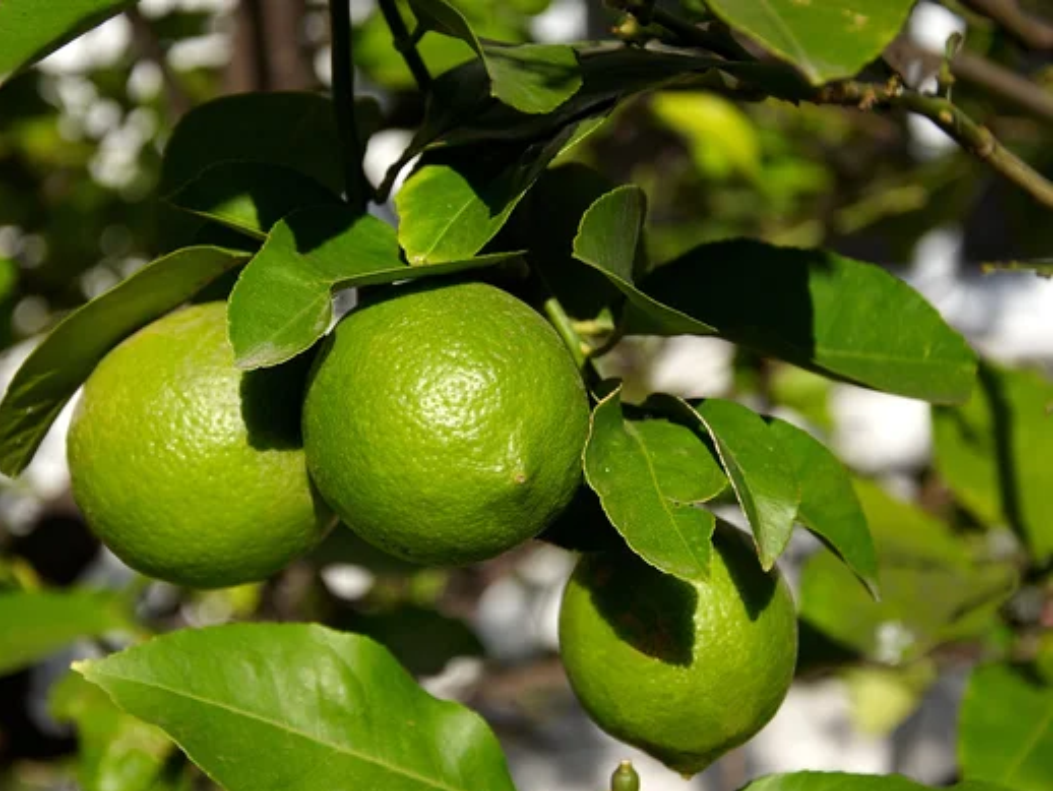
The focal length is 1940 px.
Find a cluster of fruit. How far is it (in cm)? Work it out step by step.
Location: (421, 489)
Edges: (104, 360), (793, 647)
Span in the image = sqrt((793 - 104)^2 + (647 - 360)^2) = 746 px
Actual span ≈ 16.3 cm
Distance = focal length * actual span / span in the image = 1940 * 16.3 / 746 = 42.4 cm
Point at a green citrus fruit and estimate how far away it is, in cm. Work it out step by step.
Location: (194, 456)
Edges: (131, 336), (257, 578)
Span in the image = sqrt((257 - 131)^2 + (578 - 336)^2) = 273 px
Actual span ≈ 6.1 cm
Distance = focal length * actual span / span in the image = 1940 * 6.1 / 273 = 43.3 cm
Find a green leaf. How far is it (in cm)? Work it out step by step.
Location: (820, 314)
Edges: (657, 269), (974, 367)
Span in the image = sqrt((974 - 657)^2 + (367 - 269)^2) = 332 px
Actual span ≈ 7.7 cm
Distance = focal length * actual span / span in the image = 1940 * 7.7 / 332 = 45.0 cm
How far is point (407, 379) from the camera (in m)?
0.396
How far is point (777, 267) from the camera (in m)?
0.448
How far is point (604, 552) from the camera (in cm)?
43.5
